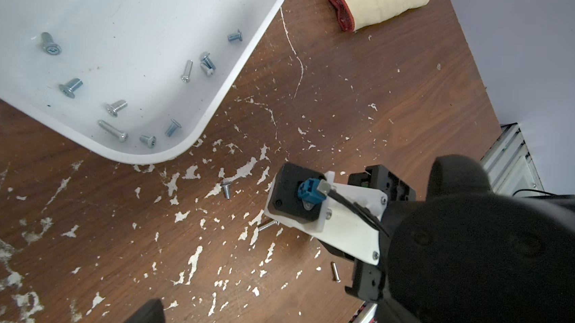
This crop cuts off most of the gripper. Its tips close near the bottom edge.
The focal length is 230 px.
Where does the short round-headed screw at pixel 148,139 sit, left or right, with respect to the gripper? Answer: The short round-headed screw at pixel 148,139? left.
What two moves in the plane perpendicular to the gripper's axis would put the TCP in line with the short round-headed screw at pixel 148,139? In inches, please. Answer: It's 4.3 in left and 1.0 in up in the gripper's frame.
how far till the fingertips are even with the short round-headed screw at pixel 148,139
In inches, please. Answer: Approximately 5.5 in.
